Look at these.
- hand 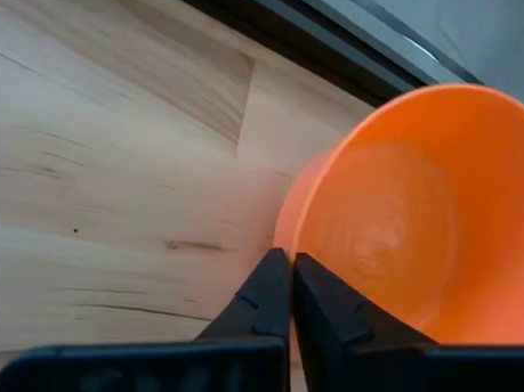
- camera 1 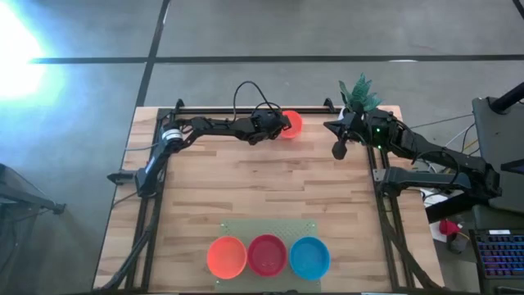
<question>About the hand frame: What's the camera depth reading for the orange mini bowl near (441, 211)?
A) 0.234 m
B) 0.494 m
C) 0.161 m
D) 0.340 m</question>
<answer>C)</answer>
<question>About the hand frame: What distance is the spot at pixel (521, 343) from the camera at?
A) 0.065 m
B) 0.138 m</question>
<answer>B)</answer>
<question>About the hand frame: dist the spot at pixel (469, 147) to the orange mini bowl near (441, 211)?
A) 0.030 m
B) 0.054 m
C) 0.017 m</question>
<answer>A)</answer>
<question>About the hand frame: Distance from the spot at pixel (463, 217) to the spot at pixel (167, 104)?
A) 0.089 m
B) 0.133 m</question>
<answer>B)</answer>
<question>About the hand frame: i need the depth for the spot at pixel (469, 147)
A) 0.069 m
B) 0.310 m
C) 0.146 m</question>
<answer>C)</answer>
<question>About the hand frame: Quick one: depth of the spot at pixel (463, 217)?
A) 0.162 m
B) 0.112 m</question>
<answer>A)</answer>
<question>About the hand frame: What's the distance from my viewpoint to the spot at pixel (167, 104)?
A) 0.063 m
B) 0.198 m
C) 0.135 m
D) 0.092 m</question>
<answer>C)</answer>
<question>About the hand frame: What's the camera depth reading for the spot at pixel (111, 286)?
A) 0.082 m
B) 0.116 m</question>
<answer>B)</answer>
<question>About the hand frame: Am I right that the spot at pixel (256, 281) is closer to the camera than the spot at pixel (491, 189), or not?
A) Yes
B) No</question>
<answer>A)</answer>
